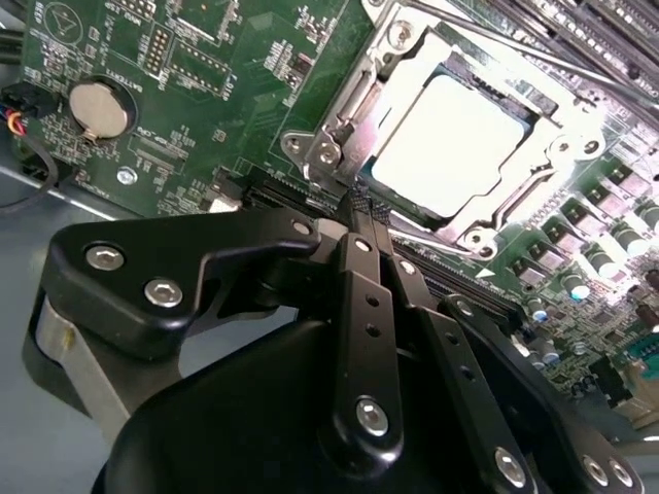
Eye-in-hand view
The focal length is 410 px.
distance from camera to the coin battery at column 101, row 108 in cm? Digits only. 14.3
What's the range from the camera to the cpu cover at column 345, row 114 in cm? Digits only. 14.0
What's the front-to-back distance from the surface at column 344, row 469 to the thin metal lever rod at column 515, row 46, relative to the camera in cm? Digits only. 6.9
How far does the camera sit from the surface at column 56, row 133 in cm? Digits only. 15.6
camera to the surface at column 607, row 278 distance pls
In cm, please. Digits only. 18.2
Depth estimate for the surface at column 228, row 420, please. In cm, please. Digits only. 6.1
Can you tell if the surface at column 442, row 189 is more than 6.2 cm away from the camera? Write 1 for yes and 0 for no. 1
